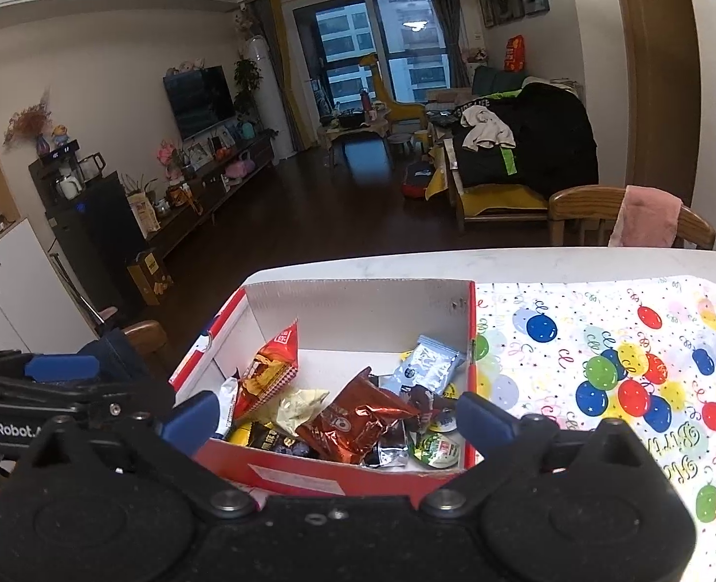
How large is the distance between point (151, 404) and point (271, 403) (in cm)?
22.5

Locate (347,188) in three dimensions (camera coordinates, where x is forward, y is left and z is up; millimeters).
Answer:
(3137, 88, 903)

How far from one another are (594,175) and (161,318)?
269.6 cm

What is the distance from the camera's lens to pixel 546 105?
1.547 meters

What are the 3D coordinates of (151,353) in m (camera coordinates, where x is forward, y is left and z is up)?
(0.627, 0.403, -0.119)

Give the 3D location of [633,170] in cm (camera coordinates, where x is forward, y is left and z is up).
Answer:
(168.3, -169.9, 75.8)

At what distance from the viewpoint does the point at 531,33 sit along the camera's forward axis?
1992 millimetres

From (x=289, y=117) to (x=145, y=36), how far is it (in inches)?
92.82

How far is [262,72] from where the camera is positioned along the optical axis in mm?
3959

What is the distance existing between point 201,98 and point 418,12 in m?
2.896

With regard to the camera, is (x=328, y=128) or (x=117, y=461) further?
(x=328, y=128)

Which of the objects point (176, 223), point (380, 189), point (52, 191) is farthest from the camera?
point (380, 189)

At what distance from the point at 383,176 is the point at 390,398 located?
3.129 meters

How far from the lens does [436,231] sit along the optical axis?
7.219 feet

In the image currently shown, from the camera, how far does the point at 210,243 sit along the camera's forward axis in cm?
276.6

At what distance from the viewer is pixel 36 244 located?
1348 mm

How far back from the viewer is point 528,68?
2.297 metres

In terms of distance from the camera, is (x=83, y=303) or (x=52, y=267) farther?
(x=83, y=303)

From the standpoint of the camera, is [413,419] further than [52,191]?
No

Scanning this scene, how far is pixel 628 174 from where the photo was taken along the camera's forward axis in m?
1.707

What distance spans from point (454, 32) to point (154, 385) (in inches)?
194.89

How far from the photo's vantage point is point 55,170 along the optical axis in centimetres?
163.9

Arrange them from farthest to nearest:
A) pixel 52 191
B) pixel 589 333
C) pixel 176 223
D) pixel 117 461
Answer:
pixel 176 223
pixel 52 191
pixel 589 333
pixel 117 461
